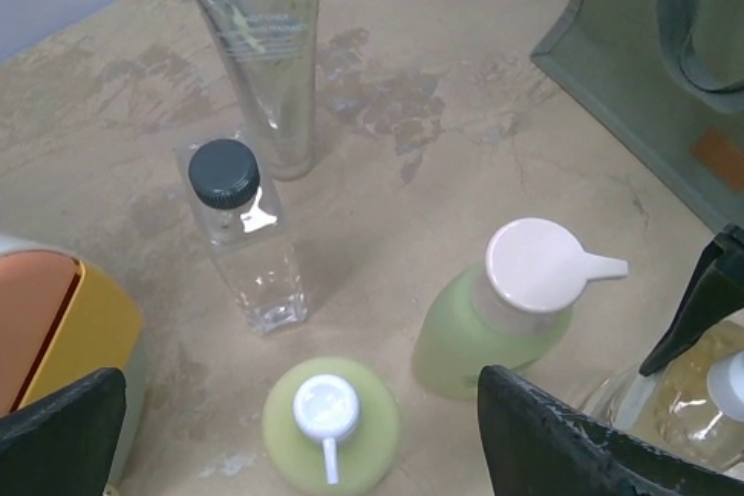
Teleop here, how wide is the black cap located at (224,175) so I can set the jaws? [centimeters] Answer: 3.6 cm.
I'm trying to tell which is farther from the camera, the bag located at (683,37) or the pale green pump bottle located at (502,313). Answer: The bag.
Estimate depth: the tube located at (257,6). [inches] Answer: 13.7 in.
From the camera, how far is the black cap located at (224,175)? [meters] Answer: 0.303 m.
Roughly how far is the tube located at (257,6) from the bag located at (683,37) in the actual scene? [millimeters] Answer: 261 mm.
